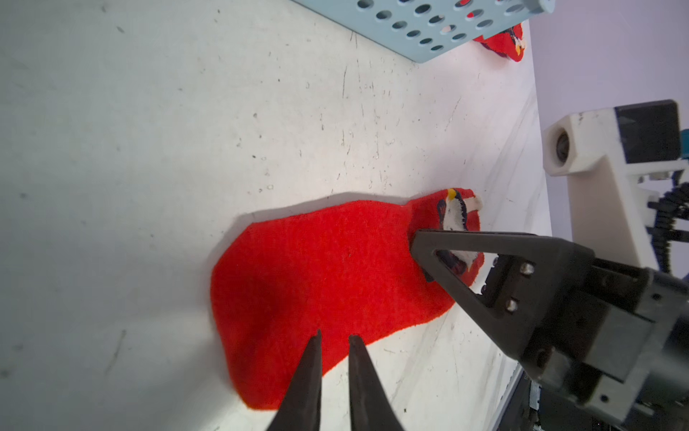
If the fingertips moved straight toward the fuzzy red bear-motif sock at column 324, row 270 and could travel 80 millimeters, would they reach it? Yes or no?

yes

Which way in the frame, right or left, does the blue basket at column 420, row 27 need to be nudged to align with the gripper?

left

To bring the fuzzy red bear-motif sock over to the blue basket at column 420, row 27, does the robot need to move it down or up in the image?

up

